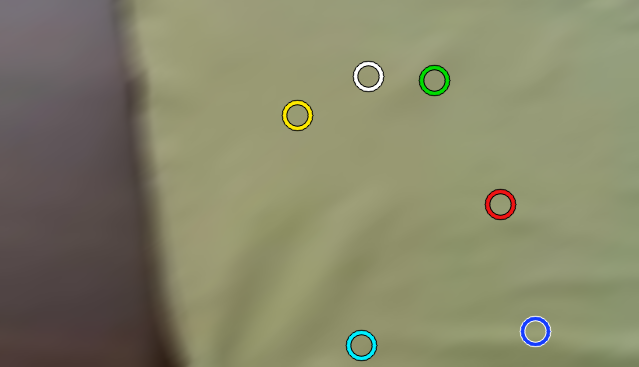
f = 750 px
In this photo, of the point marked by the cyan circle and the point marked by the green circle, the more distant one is the point marked by the green circle.
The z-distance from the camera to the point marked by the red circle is 40 cm.
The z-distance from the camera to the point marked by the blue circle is 33 cm.
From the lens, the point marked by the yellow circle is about 39 cm away.
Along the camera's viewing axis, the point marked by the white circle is 45 cm out.
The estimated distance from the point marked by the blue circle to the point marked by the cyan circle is 8 cm.
